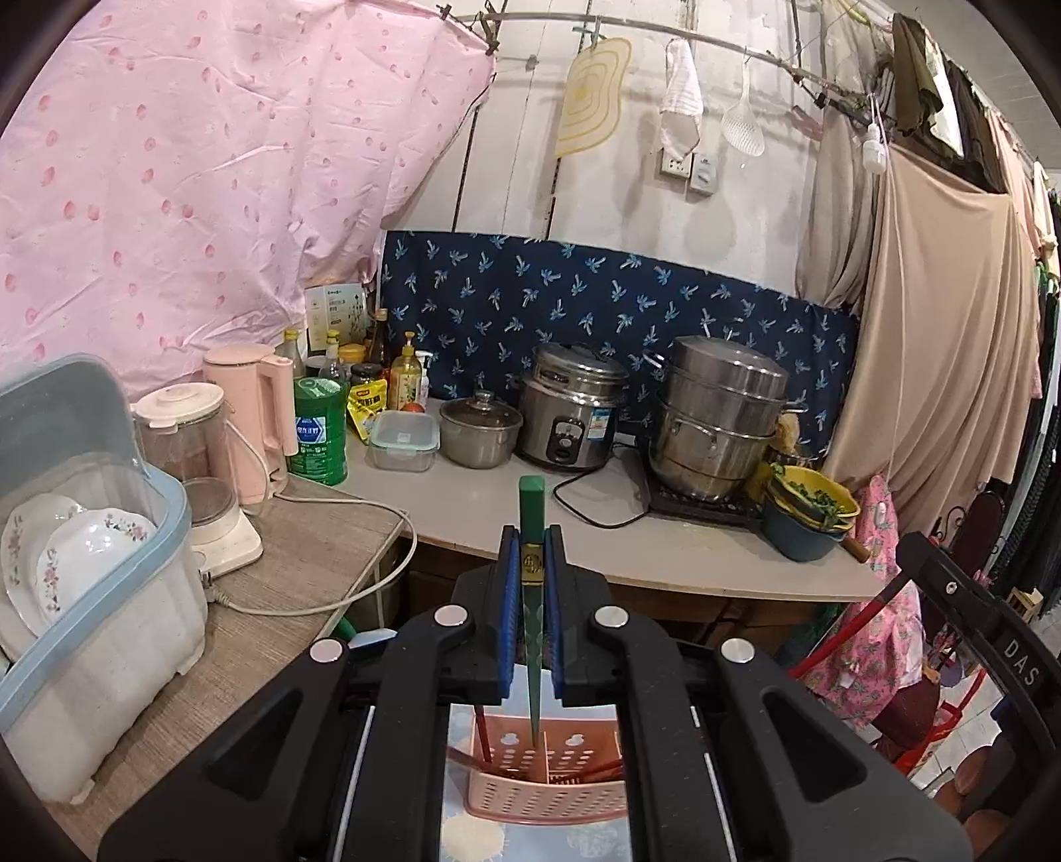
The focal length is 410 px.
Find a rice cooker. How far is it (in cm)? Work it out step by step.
Location: (574, 410)
Opposite edges: (520, 396), (616, 420)
Size in pixels = sqrt((616 - 520)^2 + (420 - 396)^2) = 99 px
True size: about 22.5 cm
Depth = focal length * true size / size in pixels = 410 * 22.5 / 99 = 93.2 cm
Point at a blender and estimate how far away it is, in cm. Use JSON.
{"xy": [199, 463], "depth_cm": 41.7}
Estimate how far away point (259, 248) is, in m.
0.59
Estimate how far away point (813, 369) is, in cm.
96.3
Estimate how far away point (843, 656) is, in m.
0.68
